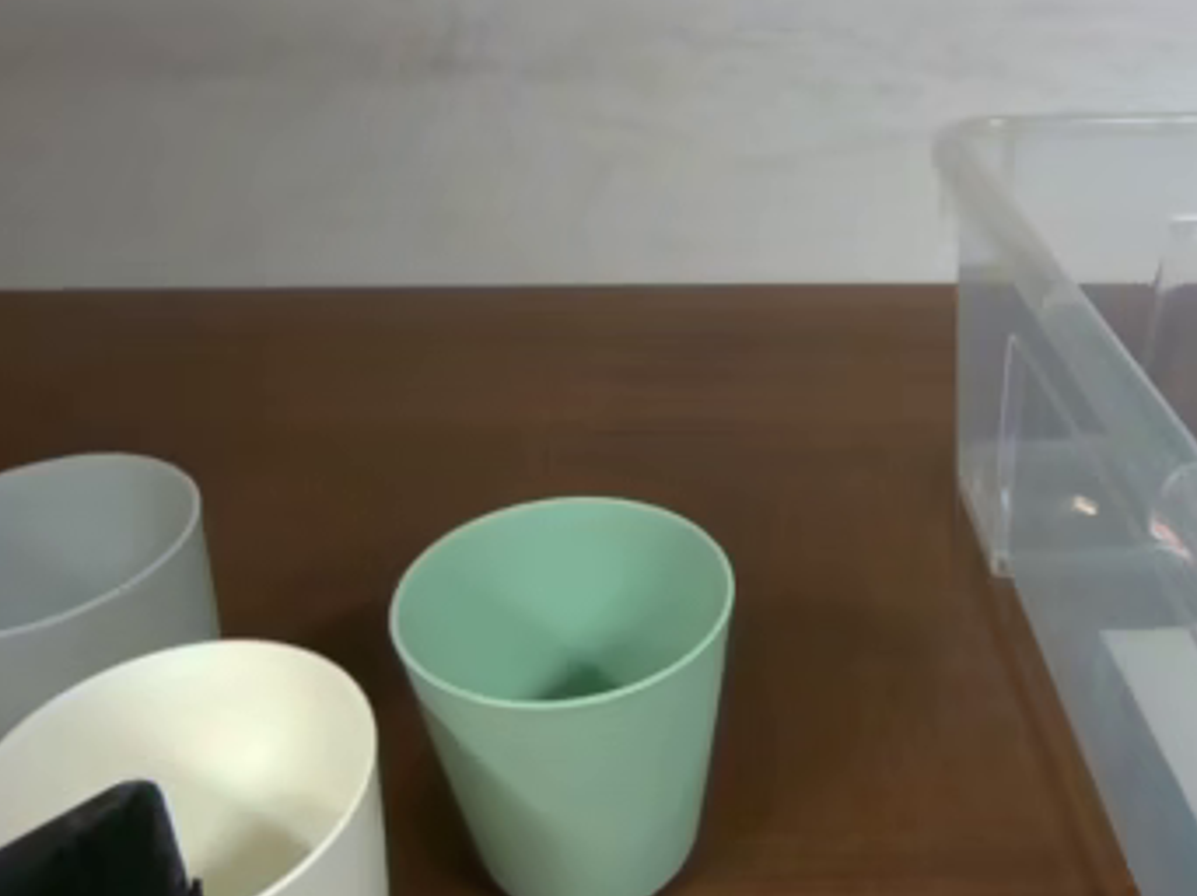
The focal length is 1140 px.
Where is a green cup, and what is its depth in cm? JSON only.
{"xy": [561, 607], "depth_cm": 30.4}
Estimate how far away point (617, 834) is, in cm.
26.0
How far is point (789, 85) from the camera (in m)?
0.58
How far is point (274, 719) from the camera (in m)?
0.25
